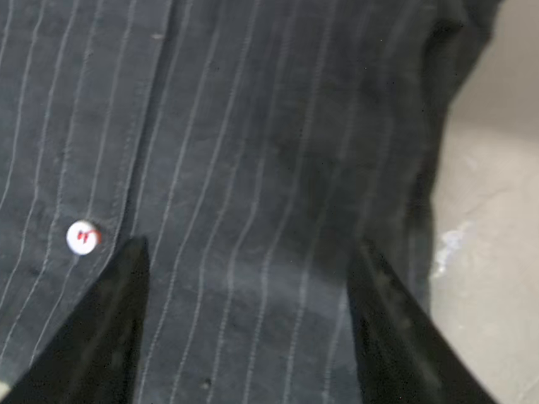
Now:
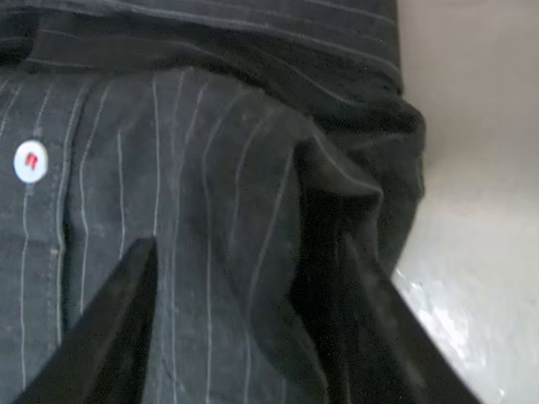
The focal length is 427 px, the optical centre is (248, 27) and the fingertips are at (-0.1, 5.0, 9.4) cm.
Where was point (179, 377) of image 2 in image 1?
[277, 137]
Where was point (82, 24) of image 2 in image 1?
out of view
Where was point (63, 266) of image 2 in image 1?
[162, 51]
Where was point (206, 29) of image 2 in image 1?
out of view
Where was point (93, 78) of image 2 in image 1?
out of view
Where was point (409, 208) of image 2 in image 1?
[476, 48]
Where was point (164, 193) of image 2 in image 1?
[266, 4]
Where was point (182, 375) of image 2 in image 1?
[281, 135]
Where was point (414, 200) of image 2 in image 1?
[482, 42]
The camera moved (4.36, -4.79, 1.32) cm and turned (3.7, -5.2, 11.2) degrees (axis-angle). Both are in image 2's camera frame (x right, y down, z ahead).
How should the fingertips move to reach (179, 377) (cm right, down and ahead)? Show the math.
Same point in image 1: (277, 137)
Lens distortion: small
Without the rotation = (277, 137) rotated by (-3.7, 5.2, -11.2) degrees = (341, 157)
Shift in y = 157 − 377 = -220 px
Pixels from centre = 157 − 27 = 130 px
Depth = (focal length × move down − pixels from centre × move ahead) ÷ shift = (427 × (-4.79) − 130 × 1.32) ÷ (-220) = (-2045.33 − 171.6) ÷ (-220) = -2216.93 ÷ (-220) = 10.1 cm
Right of the camera ≈ -1.6 cm
Down from the camera ≈ 7.8 cm
From the fingertips = (right, down, depth) − fingertips = (-1.6, 7.8, 10.1) − (-0.1, 5.0, 9.4) = (-1.5, 2.8, 0.7) cm
Between the fingers? no
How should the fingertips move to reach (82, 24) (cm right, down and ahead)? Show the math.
Same point in image 1: out of view, so can't triangulate
Depth ≈ 16.2 cm
Right of the camera = (x − centre x) × depth ÷ focal length = (82 − 248) × 16.2 ÷ 427 = -6.3 cm
Down from the camera = (y − centre y) × depth ÷ focal length = (24 − 27) × 16.2 ÷ 427 = -0.1 cm
From the fingertips = (right, down, depth) − fingertips = (-6.3, -0.1, 16.2) − (-0.1, 5.0, 9.4) = (-6.2, -5.1, 6.8) cm
Between the fingers? no
